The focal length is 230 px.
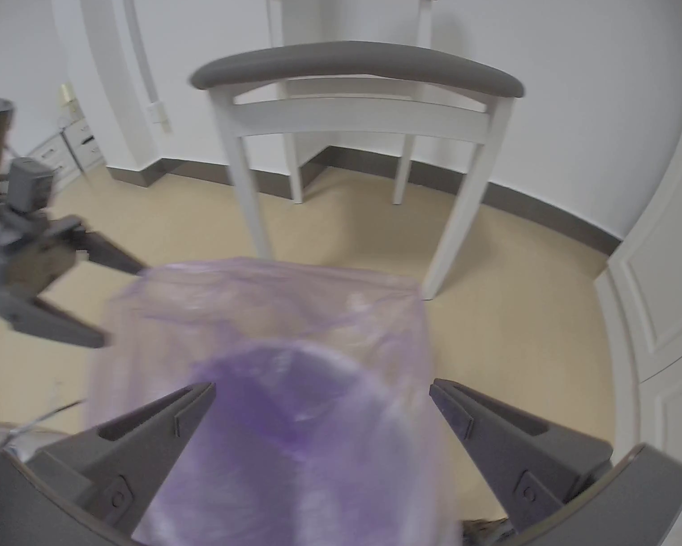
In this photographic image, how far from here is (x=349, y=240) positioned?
0.633 meters

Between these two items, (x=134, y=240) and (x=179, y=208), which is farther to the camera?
(x=179, y=208)

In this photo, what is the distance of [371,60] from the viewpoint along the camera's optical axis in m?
0.168

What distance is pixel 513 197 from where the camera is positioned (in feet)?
2.309

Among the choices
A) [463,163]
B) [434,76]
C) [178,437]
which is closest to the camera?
[178,437]

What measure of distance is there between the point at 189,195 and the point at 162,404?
997 millimetres

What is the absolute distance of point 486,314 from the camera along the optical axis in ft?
1.607

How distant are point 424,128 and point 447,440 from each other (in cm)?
47.3

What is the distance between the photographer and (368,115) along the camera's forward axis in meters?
0.230

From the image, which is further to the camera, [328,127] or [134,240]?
[134,240]

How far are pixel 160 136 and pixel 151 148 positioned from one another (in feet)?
0.349

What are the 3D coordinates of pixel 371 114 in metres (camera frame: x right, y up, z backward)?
(0.036, 0.177, -0.228)

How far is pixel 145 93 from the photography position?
58.5cm

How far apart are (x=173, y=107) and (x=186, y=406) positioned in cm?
105.9

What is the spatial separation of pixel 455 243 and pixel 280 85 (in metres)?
0.543

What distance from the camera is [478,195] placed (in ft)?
1.006

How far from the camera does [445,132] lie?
0.794ft

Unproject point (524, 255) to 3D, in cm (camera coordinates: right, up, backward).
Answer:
(56.9, 5.3, -61.5)

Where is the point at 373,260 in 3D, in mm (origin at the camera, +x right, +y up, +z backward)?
(84, 33, -591)

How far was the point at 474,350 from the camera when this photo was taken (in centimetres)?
43.7

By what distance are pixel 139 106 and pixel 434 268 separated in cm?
129.3

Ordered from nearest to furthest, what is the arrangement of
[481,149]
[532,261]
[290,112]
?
[290,112], [481,149], [532,261]

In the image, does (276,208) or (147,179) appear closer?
(276,208)
